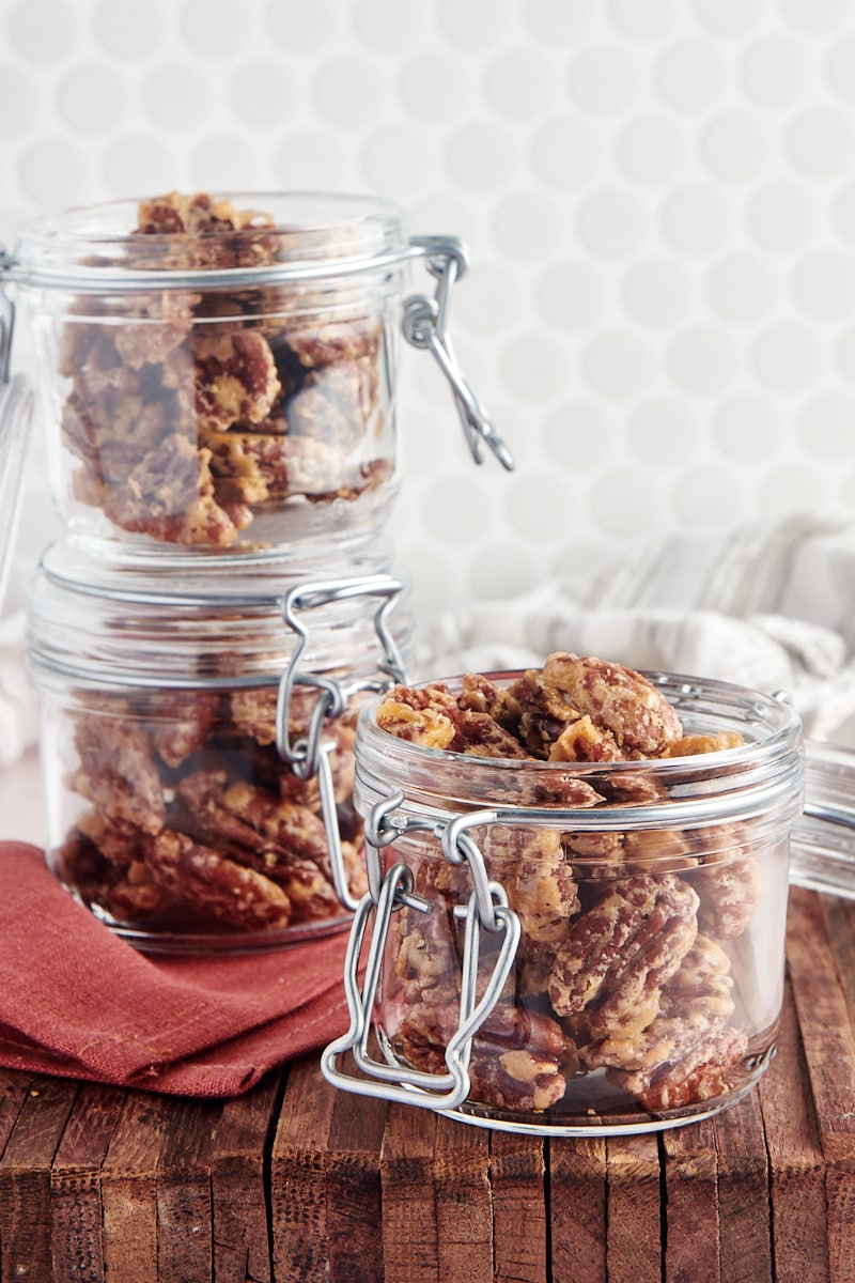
length of the jar rim at (545, 778) (inches) = 3.7
physical length of the metal wire bail clasp at (329, 698) (inches) = 3.2
deeper object, the jar rim at (545, 778) vs the metal wire bail clasp at (329, 698) = metal wire bail clasp
Euclidean distance the glass jar at (576, 924) to the metal wire bail clasp at (329, 698) (inches) = 5.0
width of the metal wire bail clasp at (329, 698) in scene (inches) = 1.2
the glass jar at (576, 924) - width (inches) = 4.1
the glass jar at (576, 924) depth estimate (inches) = 19.9
